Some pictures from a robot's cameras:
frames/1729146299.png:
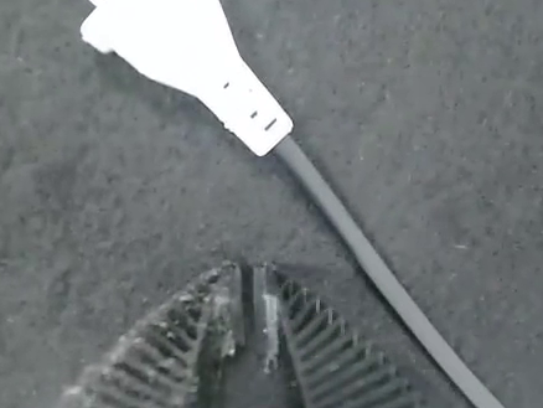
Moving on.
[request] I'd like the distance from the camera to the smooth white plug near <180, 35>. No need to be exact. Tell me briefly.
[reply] Roughly 0.10 m.
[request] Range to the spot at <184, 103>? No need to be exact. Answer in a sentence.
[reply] That's 0.12 m.
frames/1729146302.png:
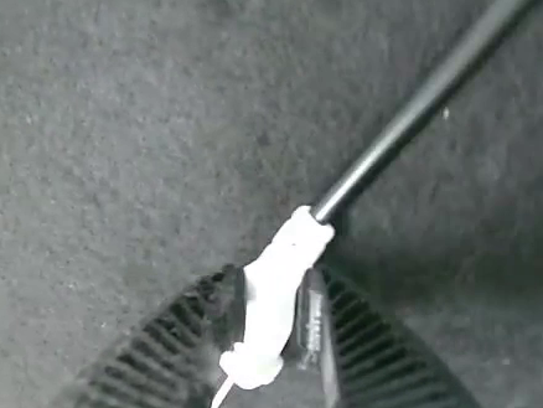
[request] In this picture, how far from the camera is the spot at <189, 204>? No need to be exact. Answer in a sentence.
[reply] It's about 0.13 m away.
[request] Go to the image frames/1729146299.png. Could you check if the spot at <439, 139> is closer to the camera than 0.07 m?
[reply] No.
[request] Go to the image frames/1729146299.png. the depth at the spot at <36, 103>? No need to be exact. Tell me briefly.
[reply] Roughly 0.11 m.
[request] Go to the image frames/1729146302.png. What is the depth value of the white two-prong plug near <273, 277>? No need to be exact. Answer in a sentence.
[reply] Its depth is about 0.12 m.
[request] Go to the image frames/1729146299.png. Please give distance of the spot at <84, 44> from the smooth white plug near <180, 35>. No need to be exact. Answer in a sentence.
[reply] It comes to 0.02 m.
